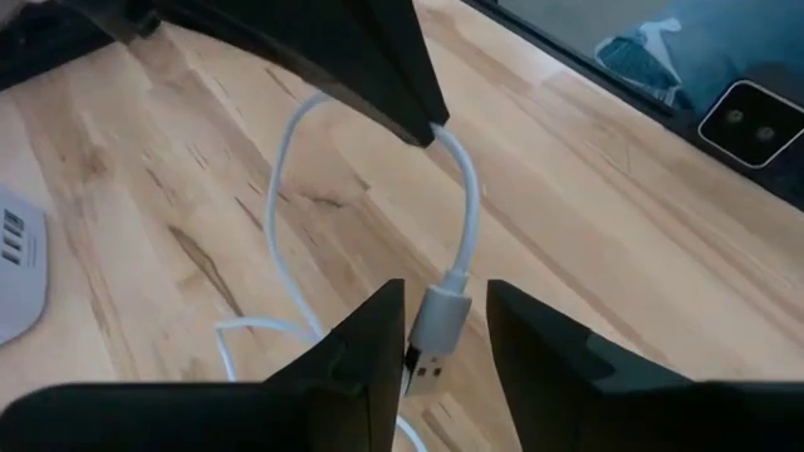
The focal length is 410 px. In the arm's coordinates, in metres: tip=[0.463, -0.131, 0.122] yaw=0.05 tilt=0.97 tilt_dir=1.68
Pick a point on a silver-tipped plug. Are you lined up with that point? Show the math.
Silver-tipped plug: pixel (432, 338)
Going straight down, the gripper lands at: (443, 301)
Gap right in the picture ≈ -0.003 m
Gap up in the picture ≈ -0.009 m
Picture right, in the arm's axes = (cos(yaw), sin(yaw)) = (cos(0.05), sin(0.05)) = (0.999, 0.050)
Picture up, in the arm's axes = (-sin(yaw), cos(yaw)) = (-0.050, 0.999)
Move = gap right × picture right + gap up × picture up = -0.003 × (0.999, 0.050) + (-0.009) × (-0.050, 0.999) = (-0.003, -0.009) m
Target = tip + move = (0.463, -0.131) + (-0.003, -0.009) = (0.460, -0.140) m
Length of the move = √((-0.003)² + (-0.009)²) = 0.009 m
Lined up (within 0.02 m)? 0.009 < 0.02, so yes
